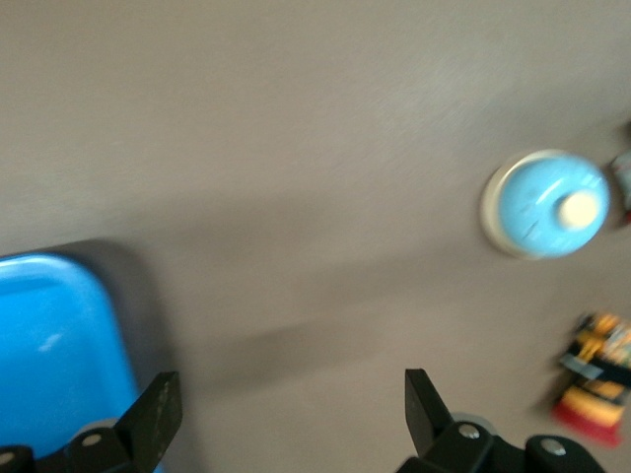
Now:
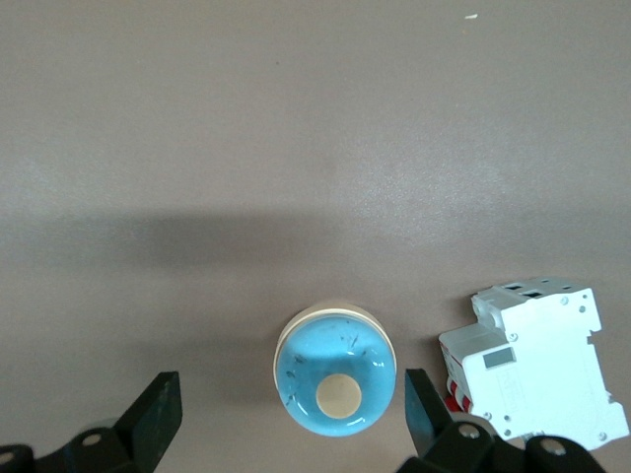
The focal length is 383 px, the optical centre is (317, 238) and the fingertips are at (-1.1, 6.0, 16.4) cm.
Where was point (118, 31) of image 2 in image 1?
out of view
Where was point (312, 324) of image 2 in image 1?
[525, 170]
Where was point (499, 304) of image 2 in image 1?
out of view
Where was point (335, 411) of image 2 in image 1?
[579, 222]
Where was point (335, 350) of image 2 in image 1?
[562, 178]
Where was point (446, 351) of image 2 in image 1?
[625, 170]
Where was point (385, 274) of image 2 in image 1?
[562, 119]
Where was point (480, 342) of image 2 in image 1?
out of view
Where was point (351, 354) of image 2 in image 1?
[575, 177]
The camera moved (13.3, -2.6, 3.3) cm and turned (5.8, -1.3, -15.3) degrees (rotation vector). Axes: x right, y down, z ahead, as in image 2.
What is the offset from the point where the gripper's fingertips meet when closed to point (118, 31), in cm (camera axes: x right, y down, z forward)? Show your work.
In image 1: out of view, so can't triangulate
Estimated depth ≈ 19.5 cm
Right of the camera ≈ -10.3 cm
Down from the camera ≈ -10.7 cm
Offset = (right, down, depth) − fingertips = (-10.3, -10.7, 19.5) − (-1.1, 6.0, 16.4) = (-9.2, -16.7, 3.1) cm
Would closing now pinch that exact spot? no
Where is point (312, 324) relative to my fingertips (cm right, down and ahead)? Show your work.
In image 1: (525, 170)
Lens distortion: small
With the camera's turn undone = (525, 170) rotated by (-5.8, 1.3, 15.3) degrees = (541, 267)
Shift in x = 541 − 312 = 229 px
Pixels from centre = 541 − 317 = 224 px
Depth = (focal length × move right − pixels from centre × move ahead) ÷ shift = (383 × 13.3 − 224 × 3.3) ÷ 229 = (5093.9 − 739.2) ÷ 229 = 4354.7 ÷ 229 = 19.0 cm
Right of the camera = (x − centre x) × depth ÷ focal length = (312 − 317) × 19.0 ÷ 383 = -0.2 cm
Down from the camera = (y − centre y) × depth ÷ focal length = (324 − 238) × 19.0 ÷ 383 = 4.3 cm
Offset = (right, down, depth) − fingertips = (-0.2, 4.3, 19.0) − (-1.1, 6.0, 16.4) = (0.9, -1.7, 2.6) cm
Would closing now pinch that exact spot? no
